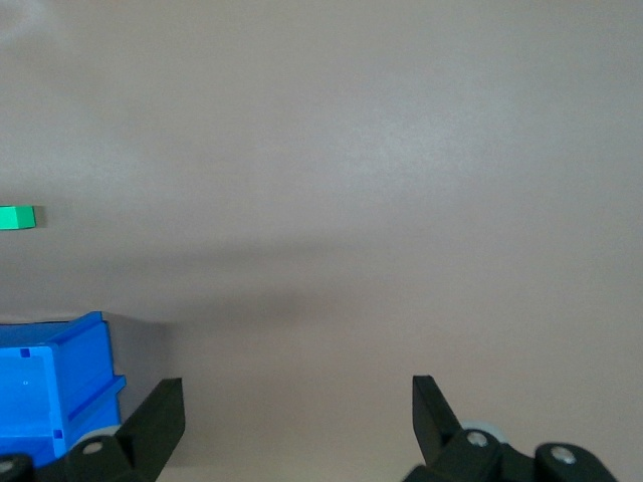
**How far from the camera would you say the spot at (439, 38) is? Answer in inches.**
The depth is 22.0 in.

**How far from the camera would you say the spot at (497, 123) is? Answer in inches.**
The depth is 22.5 in.

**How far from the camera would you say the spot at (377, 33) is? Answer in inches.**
The depth is 22.2 in.

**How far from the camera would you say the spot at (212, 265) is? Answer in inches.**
The depth is 24.8 in.

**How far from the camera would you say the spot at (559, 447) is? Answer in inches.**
The depth is 3.8 in.

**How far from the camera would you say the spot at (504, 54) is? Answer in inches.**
The depth is 21.9 in.

